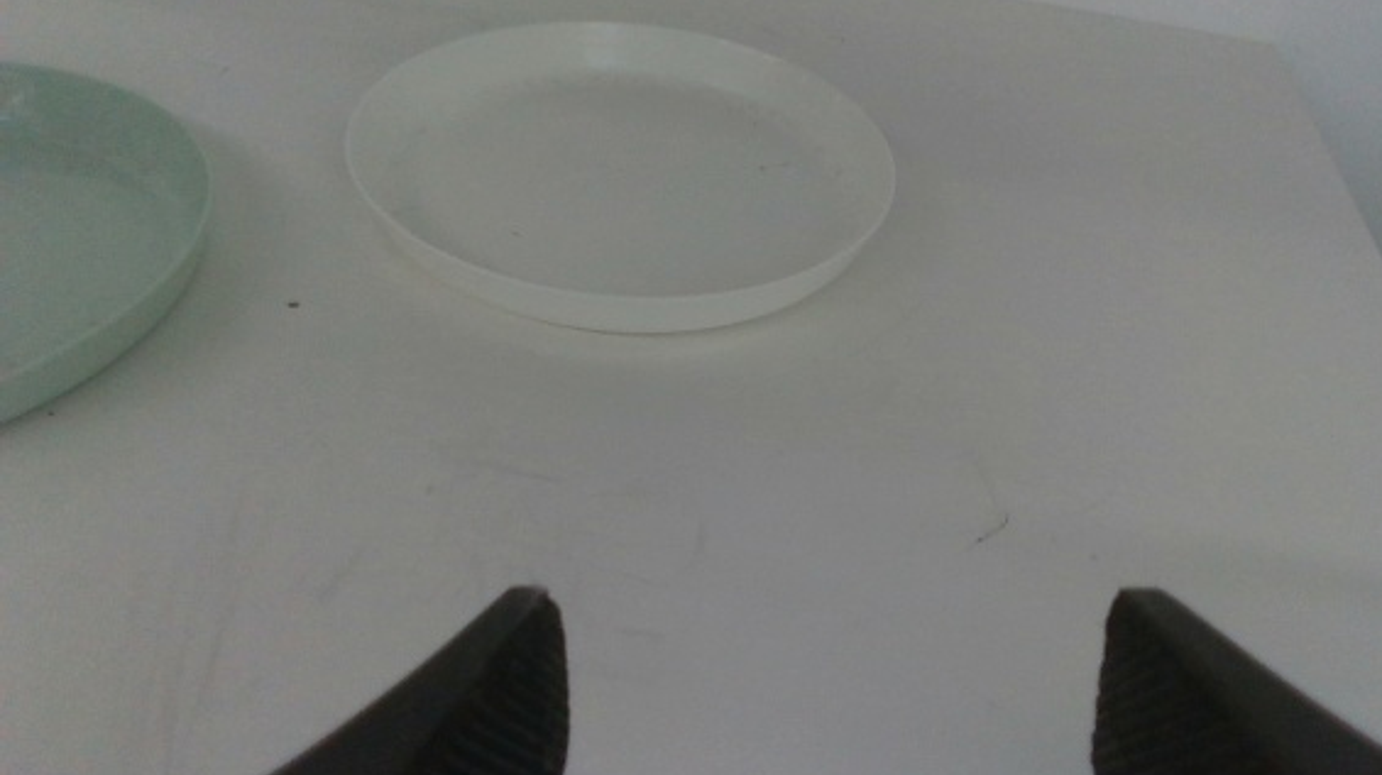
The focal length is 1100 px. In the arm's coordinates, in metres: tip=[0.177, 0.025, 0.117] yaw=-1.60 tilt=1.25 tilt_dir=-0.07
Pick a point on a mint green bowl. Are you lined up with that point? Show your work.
Mint green bowl: pixel (106, 187)
Going straight down, the gripper lands: below the image
Gap right in the image ≈ -0.215 m
Gap up in the image ≈ 0.243 m
Image right, in the arm's axes = (cos(yaw), sin(yaw)) = (cos(-1.60), sin(-1.60)) = (-0.029, -1.000)
Image up, in the arm's axes = (-sin(yaw), cos(yaw)) = (1.000, -0.029)
Move = gap right · image right + gap up · image up = -0.215 · (-0.029, -1.000) + 0.243 · (1.000, -0.029) = (0.249, 0.208) m
New position = tip + move = (0.177, 0.025) + (0.249, 0.208) = (0.426, 0.233) m
Distance to move = √(0.249² + 0.208²) = 0.324 m
Lined up (within 0.02 m)? 0.324 ≥ 0.02, so no
